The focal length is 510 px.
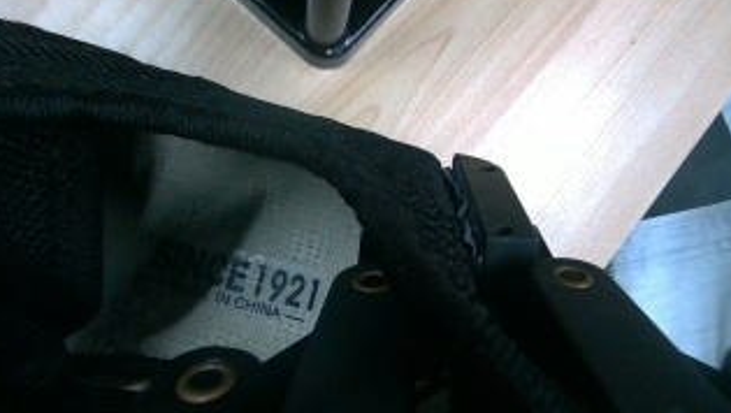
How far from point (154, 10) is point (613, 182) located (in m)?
0.214

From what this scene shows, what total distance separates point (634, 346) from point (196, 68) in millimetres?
194

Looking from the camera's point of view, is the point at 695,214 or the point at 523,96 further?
the point at 695,214

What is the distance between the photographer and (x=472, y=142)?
22.3 cm

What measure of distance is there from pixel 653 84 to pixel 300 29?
0.171m

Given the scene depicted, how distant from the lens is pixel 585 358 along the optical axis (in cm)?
6.0

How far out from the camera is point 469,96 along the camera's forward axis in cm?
22.4

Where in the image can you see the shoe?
[203,128]

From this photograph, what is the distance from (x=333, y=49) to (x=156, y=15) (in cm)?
7.2

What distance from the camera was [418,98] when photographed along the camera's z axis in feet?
0.725

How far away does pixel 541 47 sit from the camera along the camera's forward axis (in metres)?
0.230

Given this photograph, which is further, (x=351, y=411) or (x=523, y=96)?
(x=523, y=96)

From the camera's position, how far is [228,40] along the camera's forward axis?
212 mm

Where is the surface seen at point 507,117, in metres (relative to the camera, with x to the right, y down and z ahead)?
(0.065, -0.041, 0.226)

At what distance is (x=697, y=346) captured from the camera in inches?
11.53

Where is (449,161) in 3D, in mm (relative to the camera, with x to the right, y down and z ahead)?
(37, -20, 220)

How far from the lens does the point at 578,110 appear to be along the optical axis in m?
0.230

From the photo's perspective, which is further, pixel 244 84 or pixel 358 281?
pixel 244 84
